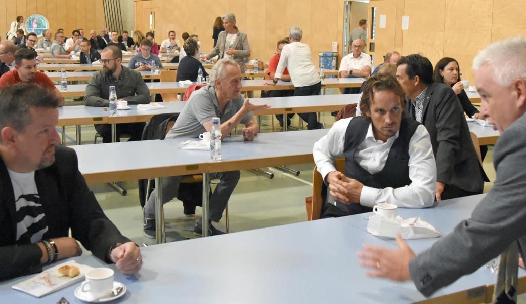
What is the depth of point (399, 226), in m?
2.26
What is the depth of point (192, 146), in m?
3.77
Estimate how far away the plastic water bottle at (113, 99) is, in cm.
544.1
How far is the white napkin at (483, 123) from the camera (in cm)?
490.2
